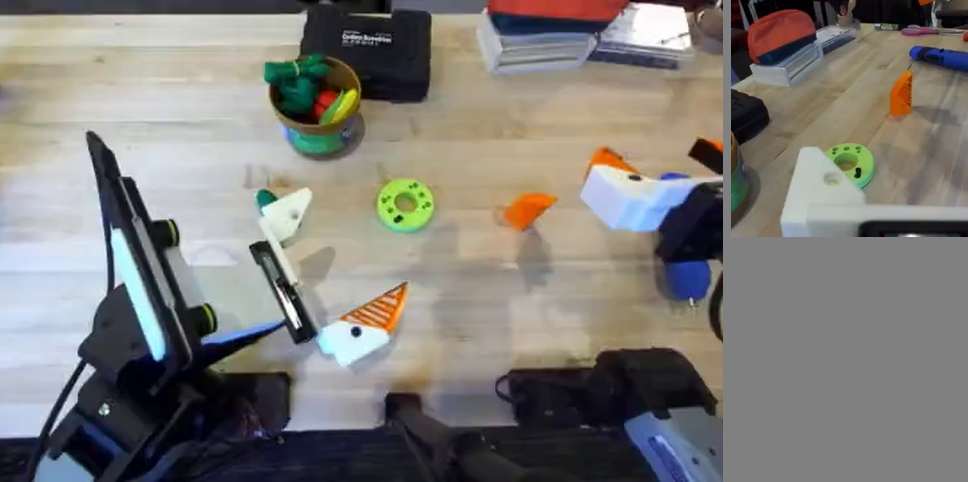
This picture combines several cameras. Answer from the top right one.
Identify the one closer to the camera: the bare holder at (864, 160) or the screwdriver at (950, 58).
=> The bare holder.
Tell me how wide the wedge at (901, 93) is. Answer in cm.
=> 4.1 cm.
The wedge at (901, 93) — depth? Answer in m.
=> 0.458 m.
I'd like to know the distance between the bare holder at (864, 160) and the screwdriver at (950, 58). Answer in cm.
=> 38.5 cm.
